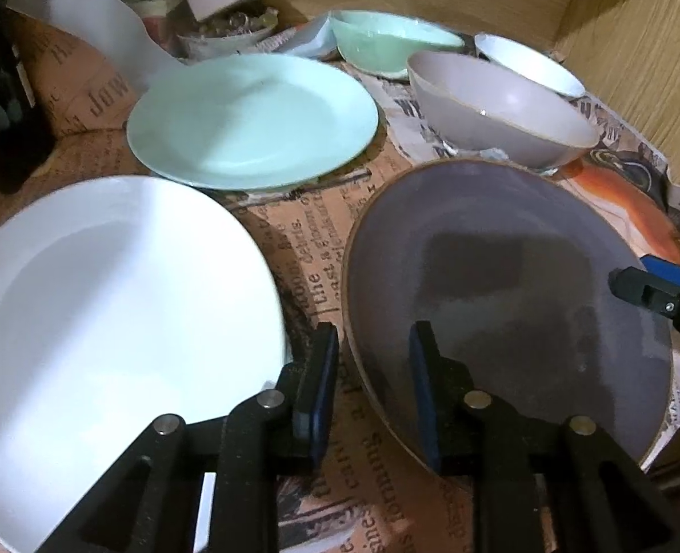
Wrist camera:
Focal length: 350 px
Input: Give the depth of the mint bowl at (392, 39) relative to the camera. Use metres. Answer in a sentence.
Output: The distance between the lens and the mint bowl at (392, 39) is 0.248 m.
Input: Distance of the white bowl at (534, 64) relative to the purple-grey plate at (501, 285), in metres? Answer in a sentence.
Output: Going straight from the purple-grey plate at (501, 285) to the white bowl at (534, 64) covers 0.350 m.
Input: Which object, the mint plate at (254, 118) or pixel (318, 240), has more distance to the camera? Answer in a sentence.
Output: Comparing how far the mint plate at (254, 118) and pixel (318, 240) are from the camera, the farther is the mint plate at (254, 118).
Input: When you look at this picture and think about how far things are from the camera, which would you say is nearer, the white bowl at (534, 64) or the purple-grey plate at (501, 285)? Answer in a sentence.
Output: Of the white bowl at (534, 64) and the purple-grey plate at (501, 285), the camera is closer to the purple-grey plate.
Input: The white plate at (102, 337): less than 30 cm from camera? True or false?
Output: true
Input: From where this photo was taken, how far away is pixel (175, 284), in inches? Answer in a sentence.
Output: From the viewpoint of this photo, pixel (175, 284) is 6.0 in away.
